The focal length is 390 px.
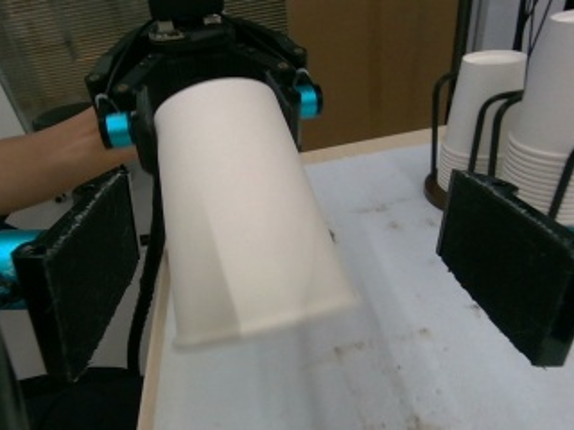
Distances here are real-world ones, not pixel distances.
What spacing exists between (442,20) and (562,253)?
79.11 inches

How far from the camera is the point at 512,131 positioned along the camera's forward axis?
33.4 cm

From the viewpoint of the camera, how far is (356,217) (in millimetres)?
448

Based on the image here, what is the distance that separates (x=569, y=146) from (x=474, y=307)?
0.14 metres

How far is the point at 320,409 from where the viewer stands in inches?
10.44

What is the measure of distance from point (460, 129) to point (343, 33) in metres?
1.47

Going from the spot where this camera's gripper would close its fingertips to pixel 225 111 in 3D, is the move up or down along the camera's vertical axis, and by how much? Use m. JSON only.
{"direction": "up", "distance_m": 0.045}

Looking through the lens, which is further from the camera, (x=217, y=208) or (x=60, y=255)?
(x=217, y=208)

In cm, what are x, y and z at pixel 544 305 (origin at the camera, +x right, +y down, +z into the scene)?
(4.5, 1.6, 7.1)

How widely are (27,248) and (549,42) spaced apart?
1.115 ft

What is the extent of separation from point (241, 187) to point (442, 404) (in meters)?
0.22

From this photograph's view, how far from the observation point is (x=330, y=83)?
1821mm

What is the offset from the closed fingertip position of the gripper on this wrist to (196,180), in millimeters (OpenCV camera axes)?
(-32, -19, 22)

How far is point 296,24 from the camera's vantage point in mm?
1668

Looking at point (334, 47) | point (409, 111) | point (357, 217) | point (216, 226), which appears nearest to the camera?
point (216, 226)

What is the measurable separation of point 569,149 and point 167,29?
0.29 metres

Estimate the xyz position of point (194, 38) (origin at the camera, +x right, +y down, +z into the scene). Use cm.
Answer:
(-5.2, -9.9, 21.4)

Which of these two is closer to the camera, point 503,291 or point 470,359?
point 503,291

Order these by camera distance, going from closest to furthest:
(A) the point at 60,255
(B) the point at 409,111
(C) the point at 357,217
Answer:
1. (A) the point at 60,255
2. (C) the point at 357,217
3. (B) the point at 409,111

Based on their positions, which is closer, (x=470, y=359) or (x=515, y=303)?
(x=515, y=303)

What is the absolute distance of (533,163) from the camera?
314mm

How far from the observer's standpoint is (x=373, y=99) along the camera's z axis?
1.89 meters

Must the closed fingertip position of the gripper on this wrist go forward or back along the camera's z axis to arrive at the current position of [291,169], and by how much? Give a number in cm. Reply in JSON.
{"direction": "forward", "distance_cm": 3.0}

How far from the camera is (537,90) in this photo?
0.30 metres

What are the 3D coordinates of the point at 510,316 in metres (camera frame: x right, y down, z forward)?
(0.044, 0.020, 0.080)

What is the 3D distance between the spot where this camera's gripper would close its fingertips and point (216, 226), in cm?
2.8

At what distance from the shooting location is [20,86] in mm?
1886
